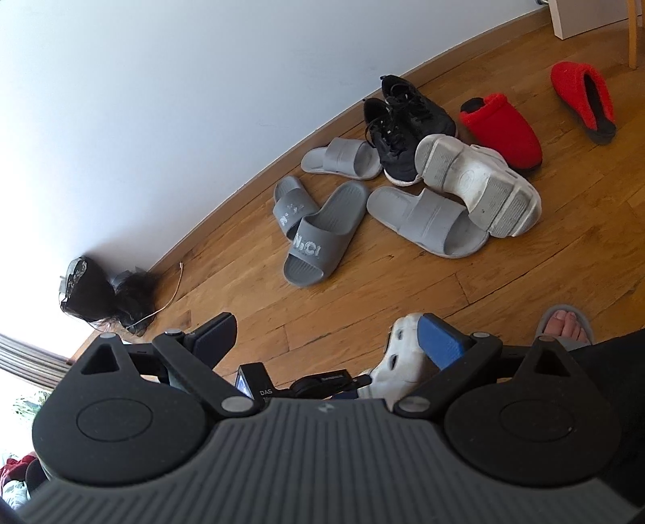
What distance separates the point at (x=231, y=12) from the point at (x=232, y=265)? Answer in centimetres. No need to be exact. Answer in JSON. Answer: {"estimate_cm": 68}
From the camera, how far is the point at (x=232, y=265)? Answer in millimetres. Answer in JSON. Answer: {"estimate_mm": 852}
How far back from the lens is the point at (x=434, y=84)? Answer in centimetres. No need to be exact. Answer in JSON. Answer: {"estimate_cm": 68}
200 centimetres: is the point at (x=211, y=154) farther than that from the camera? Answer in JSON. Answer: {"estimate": false}
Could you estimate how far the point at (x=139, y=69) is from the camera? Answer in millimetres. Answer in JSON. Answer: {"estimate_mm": 531}
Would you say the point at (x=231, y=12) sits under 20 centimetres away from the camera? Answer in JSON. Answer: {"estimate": false}
